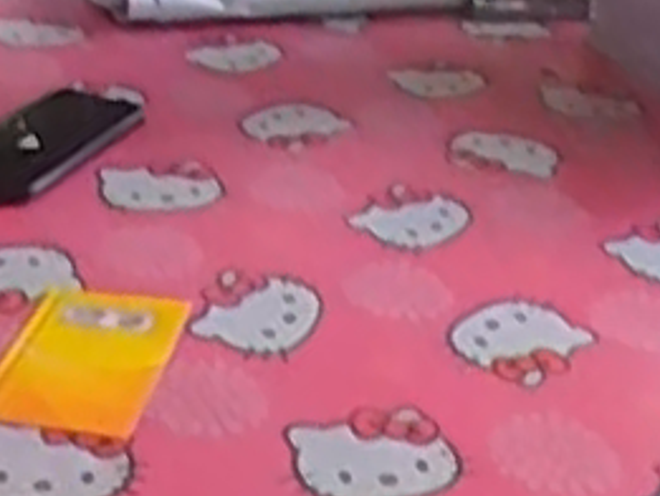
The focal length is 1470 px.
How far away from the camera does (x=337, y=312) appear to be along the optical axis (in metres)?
0.840

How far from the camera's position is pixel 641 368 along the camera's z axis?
0.804 meters

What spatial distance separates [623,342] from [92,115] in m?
0.429

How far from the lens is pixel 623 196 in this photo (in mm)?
1007

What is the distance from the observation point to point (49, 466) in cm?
69.2

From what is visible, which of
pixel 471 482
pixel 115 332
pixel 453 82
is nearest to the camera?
pixel 471 482

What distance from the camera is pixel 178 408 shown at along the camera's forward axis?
0.741 m

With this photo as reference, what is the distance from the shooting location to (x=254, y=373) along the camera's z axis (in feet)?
2.552

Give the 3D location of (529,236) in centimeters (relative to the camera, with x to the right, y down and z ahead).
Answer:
(12.8, -0.7, 93.9)

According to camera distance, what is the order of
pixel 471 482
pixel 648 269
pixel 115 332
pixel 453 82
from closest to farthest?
pixel 471 482
pixel 115 332
pixel 648 269
pixel 453 82

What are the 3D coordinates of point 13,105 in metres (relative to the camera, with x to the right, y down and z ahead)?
(-0.228, -0.104, 1.074)

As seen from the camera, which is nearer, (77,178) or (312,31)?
(77,178)

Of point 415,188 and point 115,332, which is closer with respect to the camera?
point 115,332

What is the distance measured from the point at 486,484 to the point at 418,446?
1.65 inches

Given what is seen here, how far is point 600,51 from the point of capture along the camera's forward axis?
4.046 ft

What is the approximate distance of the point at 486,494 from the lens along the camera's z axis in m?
0.695

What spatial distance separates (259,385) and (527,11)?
66.0 centimetres

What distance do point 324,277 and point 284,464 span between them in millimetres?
187

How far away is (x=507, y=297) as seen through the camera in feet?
2.823

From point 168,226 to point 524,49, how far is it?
17.55 inches

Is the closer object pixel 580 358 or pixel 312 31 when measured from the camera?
pixel 580 358

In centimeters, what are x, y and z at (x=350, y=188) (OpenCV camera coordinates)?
(1.4, -4.0, 98.1)

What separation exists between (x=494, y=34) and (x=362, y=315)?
1.677 feet
